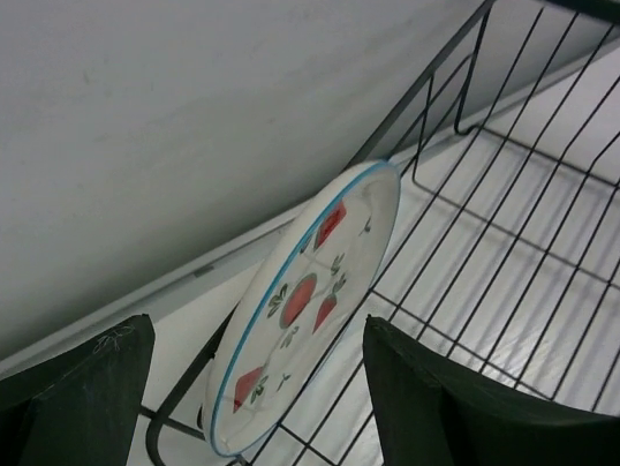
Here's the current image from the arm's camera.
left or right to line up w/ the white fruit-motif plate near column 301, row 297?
right
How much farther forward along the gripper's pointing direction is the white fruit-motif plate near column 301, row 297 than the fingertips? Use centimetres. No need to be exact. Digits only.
9
